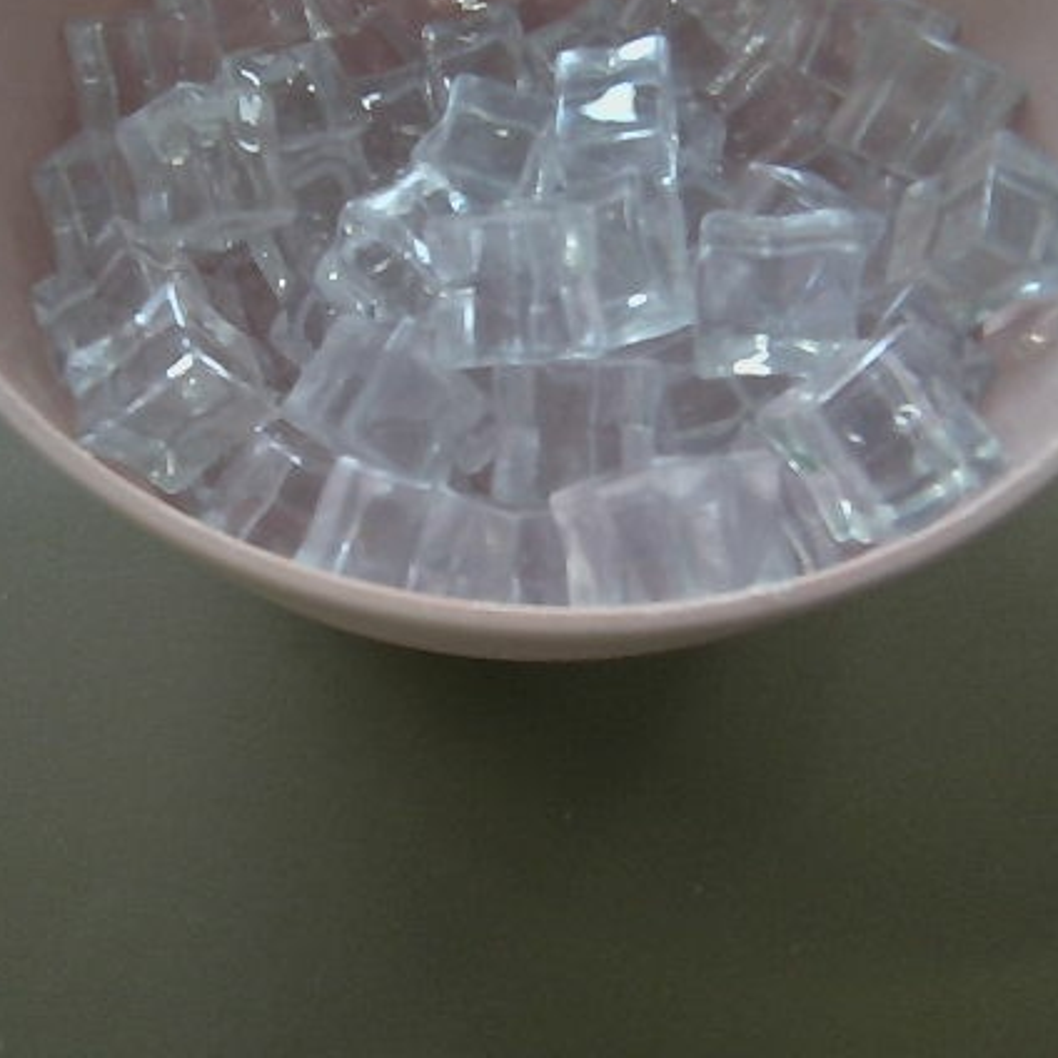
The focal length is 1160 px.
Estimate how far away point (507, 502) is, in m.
0.182
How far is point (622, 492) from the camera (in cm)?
16.9
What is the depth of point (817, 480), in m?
0.168
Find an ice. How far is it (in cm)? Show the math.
Position in the image: (779, 278)
Edge pixels: (697, 293), (859, 293)
Size in the image = 859 - 697 = 162 px
True size ~ 2.6 cm
Distance from the camera = focal length * true size / size in the image = 1160 * 2.6 / 162 = 18.6 cm
